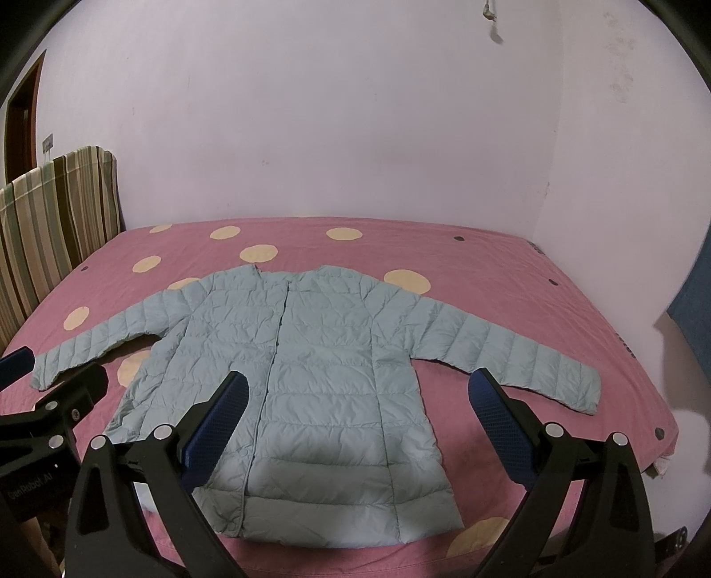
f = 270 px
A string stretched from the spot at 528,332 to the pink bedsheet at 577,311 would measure 26 cm.
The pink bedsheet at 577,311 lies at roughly 60 cm from the camera.
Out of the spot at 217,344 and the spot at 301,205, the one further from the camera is the spot at 301,205.
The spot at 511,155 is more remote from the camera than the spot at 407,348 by 39 cm.
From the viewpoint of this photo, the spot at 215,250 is 76 cm away.
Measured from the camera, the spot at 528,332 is 53 cm away.
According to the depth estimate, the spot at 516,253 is 88 cm from the camera.
